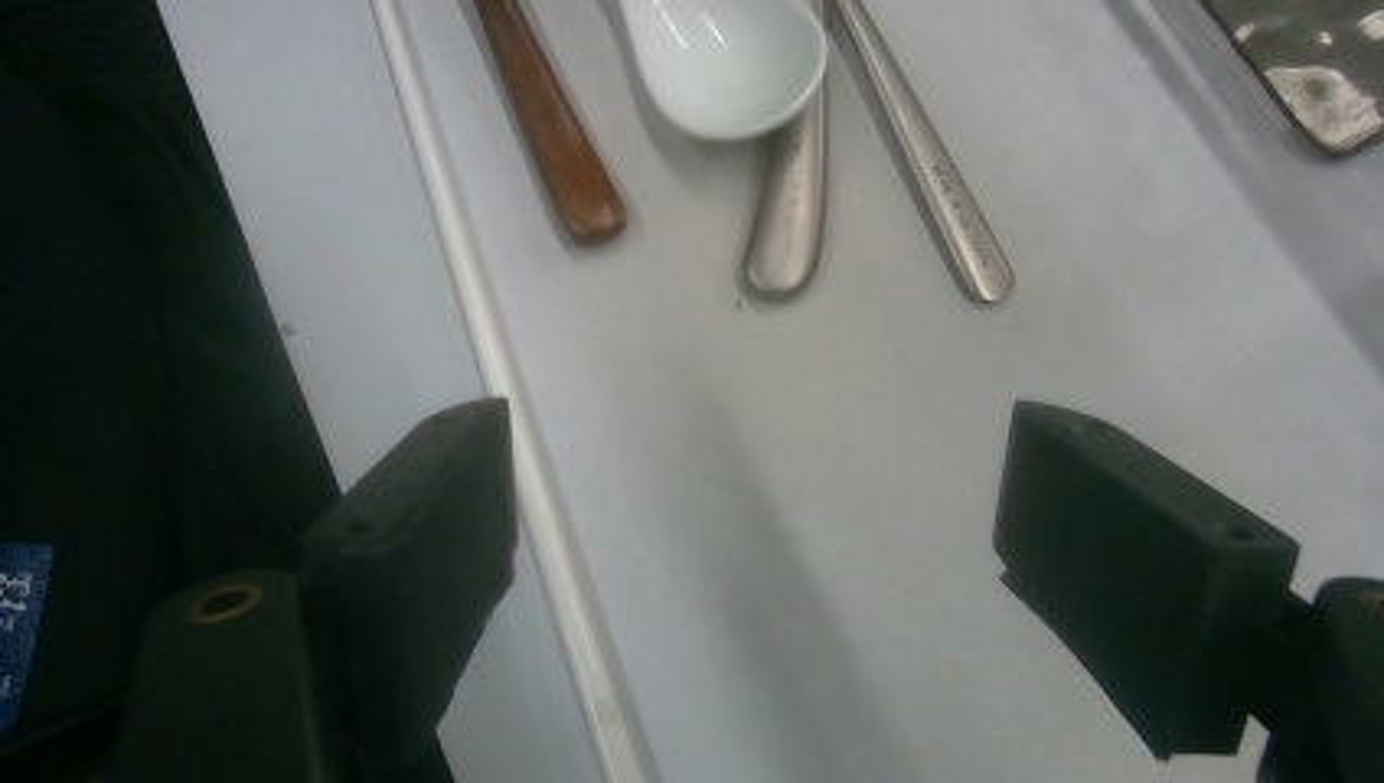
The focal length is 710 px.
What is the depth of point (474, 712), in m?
0.151
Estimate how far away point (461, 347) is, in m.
0.168
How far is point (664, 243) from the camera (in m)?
0.177
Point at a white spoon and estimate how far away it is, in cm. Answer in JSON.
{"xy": [729, 53], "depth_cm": 17.5}
